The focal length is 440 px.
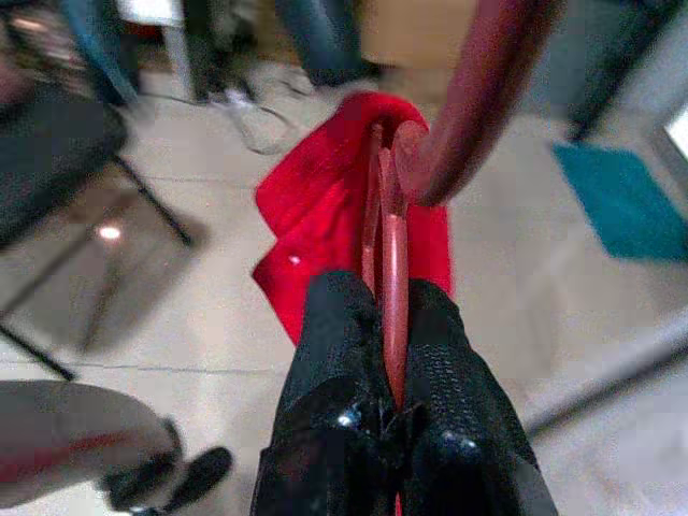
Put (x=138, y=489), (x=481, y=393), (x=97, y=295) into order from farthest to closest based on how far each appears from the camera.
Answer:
(x=97, y=295)
(x=138, y=489)
(x=481, y=393)

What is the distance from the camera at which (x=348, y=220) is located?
13.5 cm

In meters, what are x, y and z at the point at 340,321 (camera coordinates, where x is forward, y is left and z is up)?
(0.070, 0.001, -0.011)

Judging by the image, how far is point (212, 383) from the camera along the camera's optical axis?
87.7cm

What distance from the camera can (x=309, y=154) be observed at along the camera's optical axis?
136 millimetres

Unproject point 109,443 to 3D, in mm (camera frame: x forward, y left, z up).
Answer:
(411, 227, -179)

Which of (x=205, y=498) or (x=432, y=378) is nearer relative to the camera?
(x=432, y=378)

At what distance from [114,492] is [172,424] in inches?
3.98

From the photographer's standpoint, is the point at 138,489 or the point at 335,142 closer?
the point at 335,142

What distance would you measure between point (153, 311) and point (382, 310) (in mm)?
988

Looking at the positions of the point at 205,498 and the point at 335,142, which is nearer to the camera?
the point at 335,142

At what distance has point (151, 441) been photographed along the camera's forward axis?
491 mm

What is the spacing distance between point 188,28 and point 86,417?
115.2 centimetres

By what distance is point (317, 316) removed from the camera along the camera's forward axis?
74 mm

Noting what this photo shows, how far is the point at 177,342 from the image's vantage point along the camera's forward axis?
0.918 m

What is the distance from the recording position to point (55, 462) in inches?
14.05

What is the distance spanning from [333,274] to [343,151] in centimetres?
5.4

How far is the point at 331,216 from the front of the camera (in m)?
0.137

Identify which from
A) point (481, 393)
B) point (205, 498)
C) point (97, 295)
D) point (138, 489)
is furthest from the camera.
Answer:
point (97, 295)

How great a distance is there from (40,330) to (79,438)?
0.682 meters

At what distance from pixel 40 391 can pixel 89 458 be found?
0.080 meters

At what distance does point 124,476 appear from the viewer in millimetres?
476

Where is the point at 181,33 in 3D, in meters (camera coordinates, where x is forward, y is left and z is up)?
(1.218, 0.470, 0.633)
